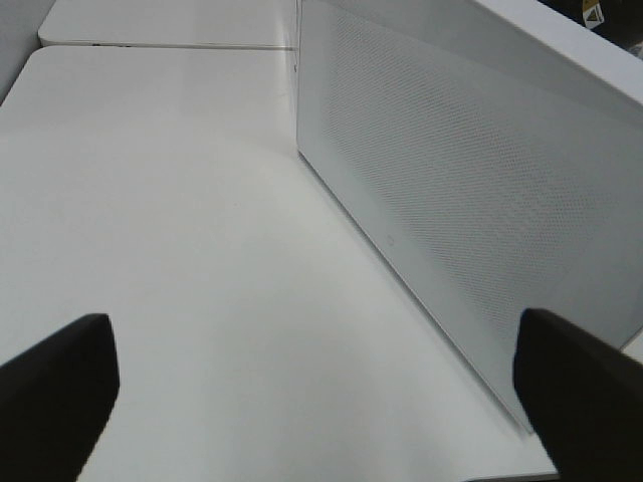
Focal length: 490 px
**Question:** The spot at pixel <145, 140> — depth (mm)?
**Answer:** around 556 mm

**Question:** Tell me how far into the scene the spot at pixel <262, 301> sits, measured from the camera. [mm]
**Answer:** around 421 mm

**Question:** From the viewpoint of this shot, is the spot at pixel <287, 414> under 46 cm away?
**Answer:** yes

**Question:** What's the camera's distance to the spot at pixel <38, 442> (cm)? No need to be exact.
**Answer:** around 9 cm

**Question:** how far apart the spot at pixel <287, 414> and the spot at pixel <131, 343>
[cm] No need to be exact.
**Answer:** around 14 cm

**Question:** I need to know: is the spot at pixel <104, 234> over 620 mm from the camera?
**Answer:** no

